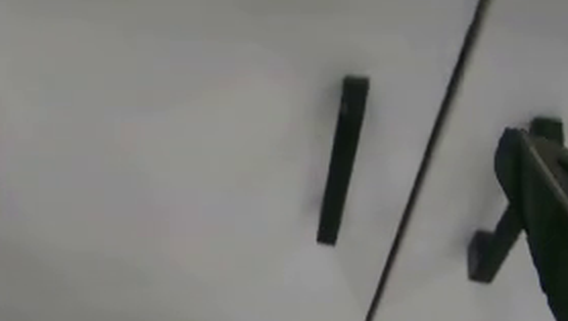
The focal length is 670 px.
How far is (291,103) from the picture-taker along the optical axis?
0.298 meters

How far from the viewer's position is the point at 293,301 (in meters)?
0.407

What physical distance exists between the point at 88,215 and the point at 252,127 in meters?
0.132

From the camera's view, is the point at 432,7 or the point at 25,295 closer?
the point at 432,7

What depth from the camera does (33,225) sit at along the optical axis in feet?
1.323

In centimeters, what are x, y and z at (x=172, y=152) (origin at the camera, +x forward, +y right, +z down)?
(33.1, -5.7, -0.4)

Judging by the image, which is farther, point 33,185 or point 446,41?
point 33,185

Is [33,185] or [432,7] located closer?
[432,7]

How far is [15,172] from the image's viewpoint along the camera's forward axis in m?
0.366

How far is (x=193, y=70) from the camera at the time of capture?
0.964 feet

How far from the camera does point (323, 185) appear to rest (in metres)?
0.328

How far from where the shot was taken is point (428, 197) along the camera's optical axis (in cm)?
32.2

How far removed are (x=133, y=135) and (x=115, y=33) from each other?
60mm

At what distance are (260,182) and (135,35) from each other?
0.098 meters

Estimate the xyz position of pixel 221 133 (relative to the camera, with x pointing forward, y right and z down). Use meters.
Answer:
(0.318, -0.031, -0.013)

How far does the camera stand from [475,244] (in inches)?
13.01

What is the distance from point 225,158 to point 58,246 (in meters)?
0.155

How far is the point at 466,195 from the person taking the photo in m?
0.316

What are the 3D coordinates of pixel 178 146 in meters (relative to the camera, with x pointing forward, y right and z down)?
(0.328, -0.053, -0.007)

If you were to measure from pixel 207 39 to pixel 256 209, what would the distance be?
10.5 cm

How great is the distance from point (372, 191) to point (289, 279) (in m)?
0.094
